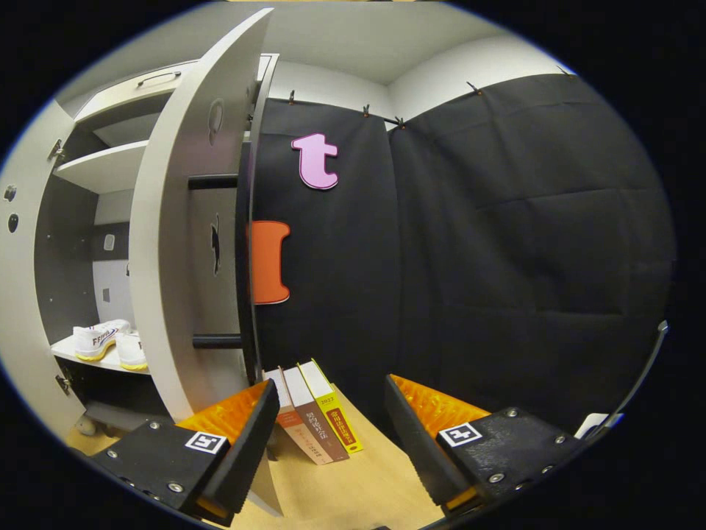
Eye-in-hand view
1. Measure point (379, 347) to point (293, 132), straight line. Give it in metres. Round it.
1.00 m
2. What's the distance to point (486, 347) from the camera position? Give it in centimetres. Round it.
66 cm
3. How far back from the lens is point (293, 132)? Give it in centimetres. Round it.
74 cm
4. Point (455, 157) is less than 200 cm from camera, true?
Yes
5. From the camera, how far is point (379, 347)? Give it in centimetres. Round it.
85 cm
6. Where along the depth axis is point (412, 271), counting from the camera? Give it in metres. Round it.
0.93 m
